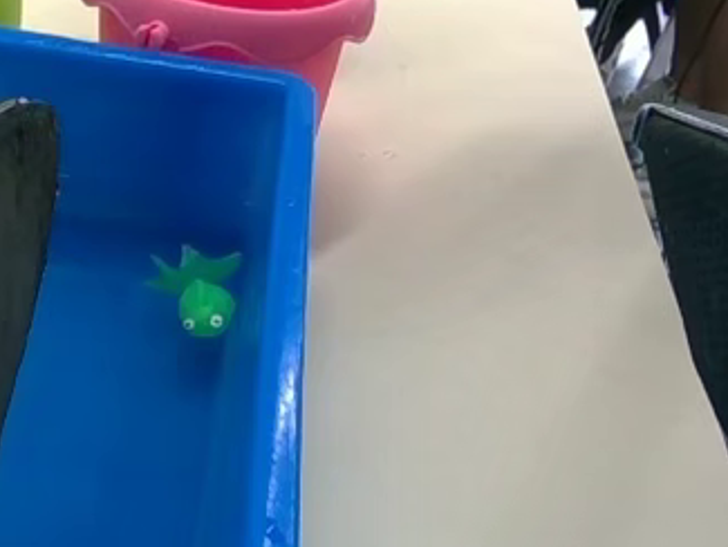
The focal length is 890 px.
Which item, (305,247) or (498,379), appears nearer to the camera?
(305,247)

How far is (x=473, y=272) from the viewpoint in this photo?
14.50 inches

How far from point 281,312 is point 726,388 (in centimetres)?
14.8

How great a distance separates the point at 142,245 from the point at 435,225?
13.1 cm

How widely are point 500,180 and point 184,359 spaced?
202 mm

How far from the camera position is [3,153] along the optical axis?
7.7 cm

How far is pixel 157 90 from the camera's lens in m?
0.297

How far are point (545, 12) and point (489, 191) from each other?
24.6 centimetres

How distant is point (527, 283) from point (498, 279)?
0.041ft

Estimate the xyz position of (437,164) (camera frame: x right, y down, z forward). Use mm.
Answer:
(35, -53, 424)

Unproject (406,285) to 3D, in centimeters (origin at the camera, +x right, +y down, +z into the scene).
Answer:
(1.6, 0.4, 35.1)

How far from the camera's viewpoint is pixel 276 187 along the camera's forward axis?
0.262 meters

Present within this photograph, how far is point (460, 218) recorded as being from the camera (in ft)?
1.299

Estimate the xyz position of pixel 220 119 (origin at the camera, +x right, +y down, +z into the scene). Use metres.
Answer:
(-0.050, -0.054, 0.304)

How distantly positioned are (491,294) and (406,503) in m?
0.113

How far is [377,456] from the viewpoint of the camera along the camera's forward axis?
0.283 metres

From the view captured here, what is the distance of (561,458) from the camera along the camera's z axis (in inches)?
11.96

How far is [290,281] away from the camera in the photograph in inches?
9.17

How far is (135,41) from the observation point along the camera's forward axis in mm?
322
